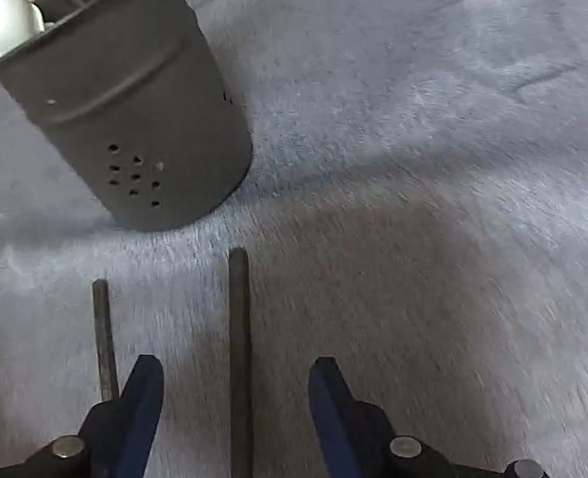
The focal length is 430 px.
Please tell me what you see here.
I see a dark grey container with small holes in its side and two thin dark sticks on a greyish cloth surface, with the tips of my gripper at the bottom.

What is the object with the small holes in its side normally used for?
It is normally used for holding things upright, such as utensils.

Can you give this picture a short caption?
Grey holder and two sticks on fabric

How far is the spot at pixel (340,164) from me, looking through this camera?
The camera sees the spot at pixel (340,164) at a depth of 17.6 cm.

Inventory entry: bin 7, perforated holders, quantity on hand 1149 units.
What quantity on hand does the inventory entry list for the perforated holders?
The entry lists 1149 units on hand.

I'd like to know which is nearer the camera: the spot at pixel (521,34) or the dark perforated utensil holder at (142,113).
From the camera's viewpoint, the closer of the spot at pixel (521,34) and the dark perforated utensil holder at (142,113) is the dark perforated utensil holder at (142,113).

